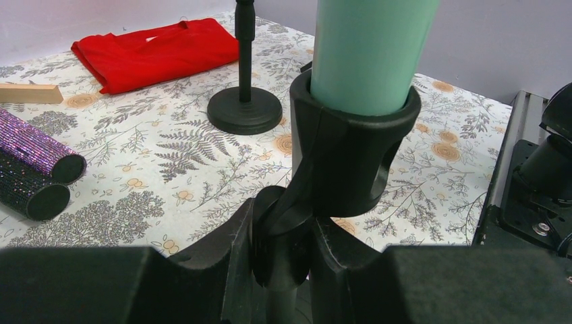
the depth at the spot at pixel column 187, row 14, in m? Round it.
about 0.73 meters
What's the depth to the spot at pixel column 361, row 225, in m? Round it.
about 0.30 meters
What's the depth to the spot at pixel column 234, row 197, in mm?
about 315 millimeters
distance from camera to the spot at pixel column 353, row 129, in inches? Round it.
about 3 inches
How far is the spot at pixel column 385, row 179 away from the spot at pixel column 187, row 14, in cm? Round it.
about 79 centimeters
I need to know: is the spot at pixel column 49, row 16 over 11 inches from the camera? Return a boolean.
true
